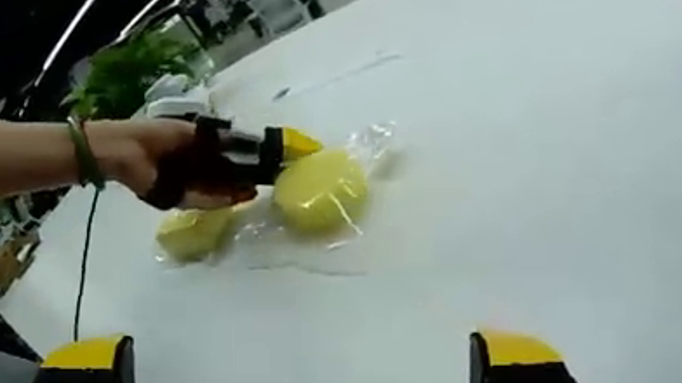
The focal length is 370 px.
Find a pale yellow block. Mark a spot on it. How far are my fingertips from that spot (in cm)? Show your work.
Where the fingertips would meet: pixel (330, 328), depth ≈ 12.8 cm
Pale yellow block: pixel (322, 188), depth ≈ 30.8 cm
Forward = object depth - fingertip depth = 30.8 - 12.8 = 18.0 cm
Right of the fingertips ≈ 0.8 cm
Down from the fingertips ≈ -4.7 cm
Straight-line distance = sqrt(forward^2 + right^2 + down^2) = sqrt(18.0^2 + 0.8^2 + (-4.7)^2) = 18.6 cm
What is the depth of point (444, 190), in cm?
27.7
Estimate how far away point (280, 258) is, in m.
0.333
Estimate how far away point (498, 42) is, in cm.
39.7
